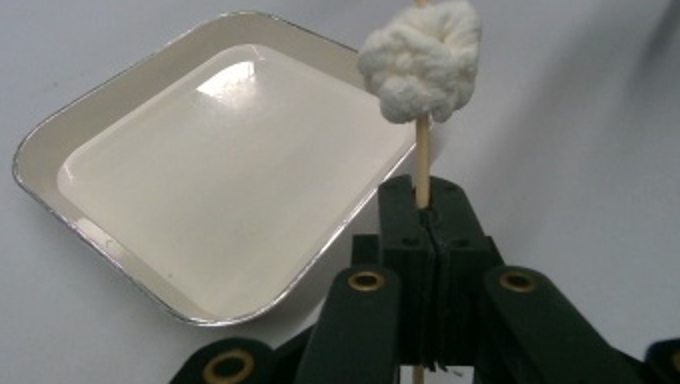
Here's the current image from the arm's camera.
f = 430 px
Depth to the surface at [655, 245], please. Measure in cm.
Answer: 16.7 centimetres
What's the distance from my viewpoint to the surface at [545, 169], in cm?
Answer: 19.4 centimetres
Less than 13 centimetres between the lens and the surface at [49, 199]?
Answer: nope
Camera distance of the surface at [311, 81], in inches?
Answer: 9.4 inches
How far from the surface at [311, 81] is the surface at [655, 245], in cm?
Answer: 18.1 centimetres
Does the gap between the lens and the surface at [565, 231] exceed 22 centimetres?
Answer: nope
